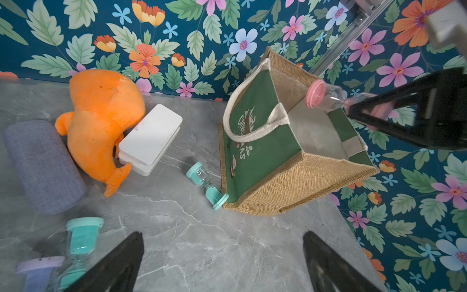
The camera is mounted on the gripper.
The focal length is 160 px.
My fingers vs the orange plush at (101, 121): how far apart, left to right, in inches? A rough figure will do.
Maybe 8 inches to the left.

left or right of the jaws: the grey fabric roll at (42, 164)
From what I can see, left.

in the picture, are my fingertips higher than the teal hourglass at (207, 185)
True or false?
False.

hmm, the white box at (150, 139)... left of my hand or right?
I'd say left.

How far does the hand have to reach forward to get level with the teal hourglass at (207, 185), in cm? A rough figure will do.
Approx. 23 centimetres.

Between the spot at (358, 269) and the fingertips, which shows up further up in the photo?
In the photo, the fingertips appear further up.

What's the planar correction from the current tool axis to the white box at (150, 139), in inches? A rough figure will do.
To line the gripper up with the white box at (150, 139) in its own frame, it should move 6 inches to the left and 2 inches down.

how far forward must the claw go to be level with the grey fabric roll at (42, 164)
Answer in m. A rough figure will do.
About 0.14 metres along the axis.

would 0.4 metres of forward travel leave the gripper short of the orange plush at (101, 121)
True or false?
false

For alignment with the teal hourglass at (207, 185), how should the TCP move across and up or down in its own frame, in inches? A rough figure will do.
Move the gripper 2 inches to the left and 6 inches down.

